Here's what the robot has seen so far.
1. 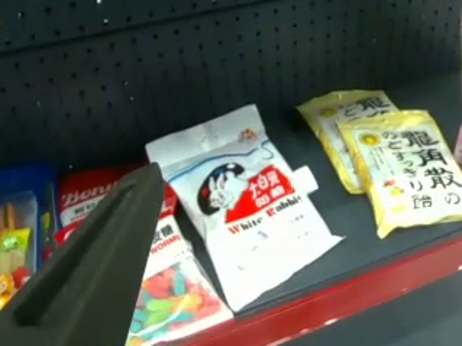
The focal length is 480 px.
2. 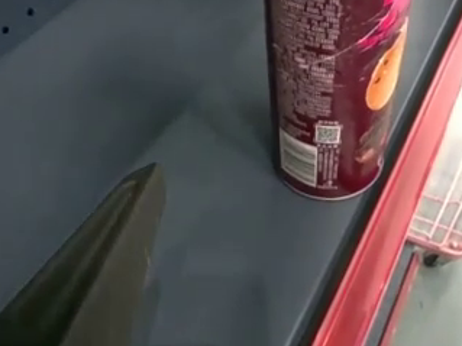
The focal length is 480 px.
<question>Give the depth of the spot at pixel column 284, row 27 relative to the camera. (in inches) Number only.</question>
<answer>7.7</answer>
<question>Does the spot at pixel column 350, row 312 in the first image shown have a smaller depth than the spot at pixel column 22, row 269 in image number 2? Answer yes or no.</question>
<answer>No.</answer>
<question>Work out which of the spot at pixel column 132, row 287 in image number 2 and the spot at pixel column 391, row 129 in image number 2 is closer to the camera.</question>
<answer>spot at pixel column 132, row 287 in image number 2</answer>
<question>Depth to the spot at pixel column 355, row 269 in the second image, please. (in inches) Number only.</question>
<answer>9.4</answer>
